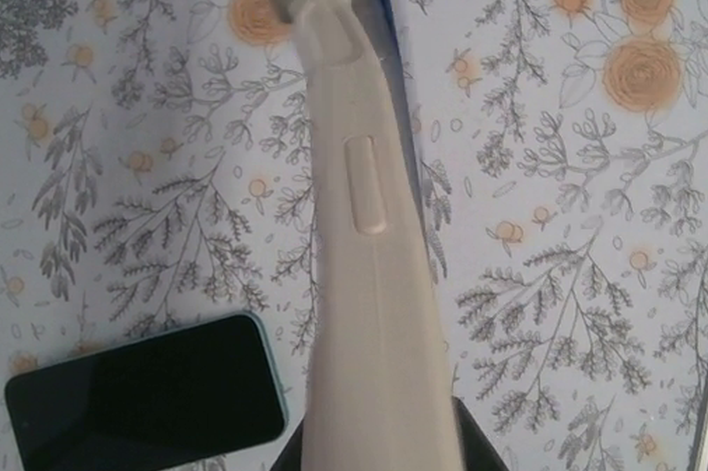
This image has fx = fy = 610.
In real life, the loose phone is about 0.146 m long.
The table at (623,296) and the case at (377,296) sit about 0.282 m from each other.
Of the table and the case, nearest the camera position is the case.
The loose phone measures 0.069 m across.
